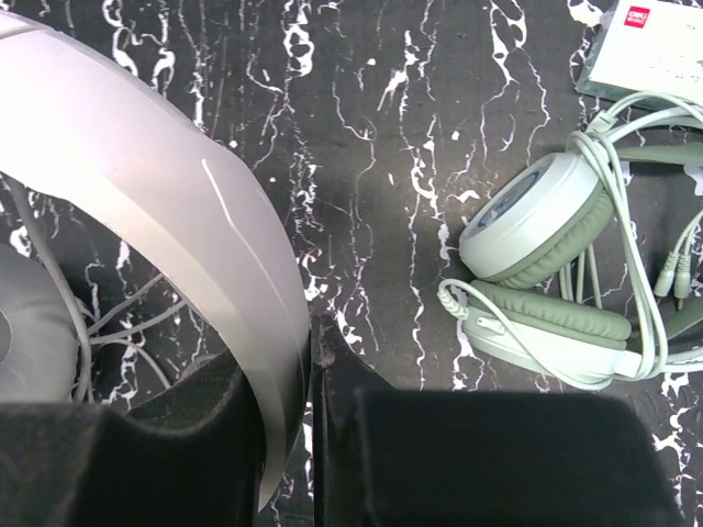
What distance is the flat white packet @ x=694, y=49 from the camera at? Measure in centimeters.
31.7
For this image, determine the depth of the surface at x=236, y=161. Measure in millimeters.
107
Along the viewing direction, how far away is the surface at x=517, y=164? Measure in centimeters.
37.5
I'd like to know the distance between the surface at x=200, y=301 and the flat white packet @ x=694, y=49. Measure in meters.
0.365
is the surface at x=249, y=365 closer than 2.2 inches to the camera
no
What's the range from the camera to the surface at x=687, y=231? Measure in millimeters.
333
